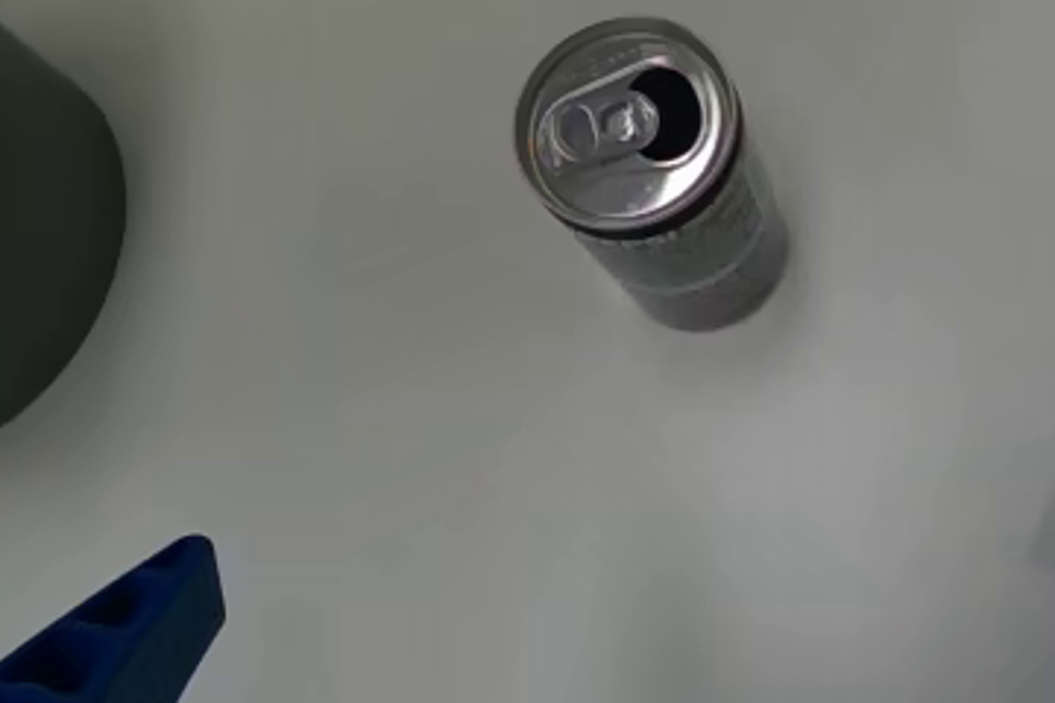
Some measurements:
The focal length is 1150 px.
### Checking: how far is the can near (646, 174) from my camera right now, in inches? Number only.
10.2

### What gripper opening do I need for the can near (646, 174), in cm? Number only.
4.5

